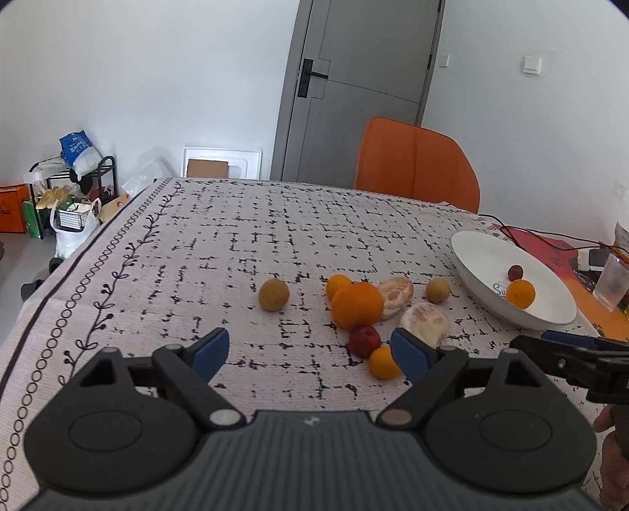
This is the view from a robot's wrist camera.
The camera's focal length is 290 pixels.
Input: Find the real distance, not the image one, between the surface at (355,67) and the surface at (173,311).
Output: A string stretched from the surface at (355,67) to the surface at (173,311) would measure 170.6 centimetres.
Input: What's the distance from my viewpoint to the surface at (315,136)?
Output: The distance from the camera to the surface at (315,136) is 160.6 centimetres.
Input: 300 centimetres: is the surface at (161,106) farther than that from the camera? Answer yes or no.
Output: No
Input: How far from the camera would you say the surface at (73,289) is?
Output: The distance from the camera to the surface at (73,289) is 20.0 centimetres.
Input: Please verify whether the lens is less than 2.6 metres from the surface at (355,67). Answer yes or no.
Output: Yes
